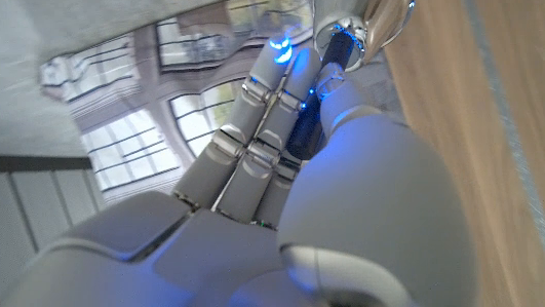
> I'd like to know which is nearer the camera: pixel (23, 147) or pixel (464, 25). Reply in plain English.
Pixel (464, 25) is closer.
> i need the depth for pixel (494, 38)
(in mm) Reply in plain English.
Its depth is about 331 mm.
> Find out if pixel (217, 96) is farther than 700 mm from the camera
no
